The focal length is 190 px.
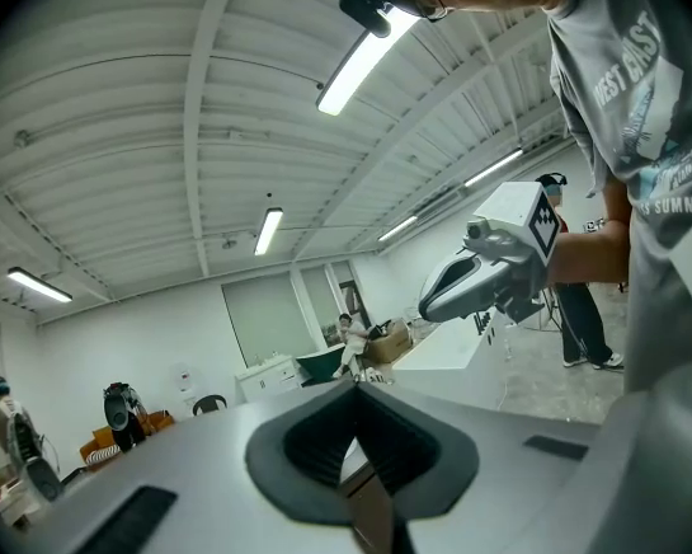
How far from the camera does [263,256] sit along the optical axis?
3865mm

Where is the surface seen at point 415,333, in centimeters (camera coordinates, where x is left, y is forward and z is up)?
(-160.6, 412.1, -129.6)

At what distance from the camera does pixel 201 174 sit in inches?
57.32

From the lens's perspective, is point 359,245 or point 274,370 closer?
point 274,370

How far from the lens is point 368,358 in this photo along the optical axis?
11.765 ft

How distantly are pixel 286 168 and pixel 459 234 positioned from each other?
4086 millimetres

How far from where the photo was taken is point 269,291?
13.176 ft

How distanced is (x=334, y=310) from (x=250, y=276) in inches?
84.30

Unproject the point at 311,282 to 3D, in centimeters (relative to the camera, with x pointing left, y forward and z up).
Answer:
(84.4, 467.3, -13.6)

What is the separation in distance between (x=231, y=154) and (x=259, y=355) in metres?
3.344

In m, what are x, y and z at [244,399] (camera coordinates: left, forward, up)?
(1.880, 2.884, -2.205)

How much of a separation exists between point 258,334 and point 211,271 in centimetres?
151.5

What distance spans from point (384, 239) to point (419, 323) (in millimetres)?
2248

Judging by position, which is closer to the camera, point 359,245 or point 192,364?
point 192,364

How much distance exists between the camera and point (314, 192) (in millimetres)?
2519

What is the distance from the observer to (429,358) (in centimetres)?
146.2

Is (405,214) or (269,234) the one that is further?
(405,214)

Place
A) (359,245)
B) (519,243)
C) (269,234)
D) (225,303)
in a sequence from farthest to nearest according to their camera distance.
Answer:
1. (359,245)
2. (225,303)
3. (269,234)
4. (519,243)

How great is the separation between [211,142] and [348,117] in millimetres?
1213

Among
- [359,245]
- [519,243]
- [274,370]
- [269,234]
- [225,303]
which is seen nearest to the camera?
[519,243]

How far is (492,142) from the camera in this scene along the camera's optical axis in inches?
86.44

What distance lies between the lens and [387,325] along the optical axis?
12.330 ft

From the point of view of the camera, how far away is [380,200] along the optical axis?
11.160ft
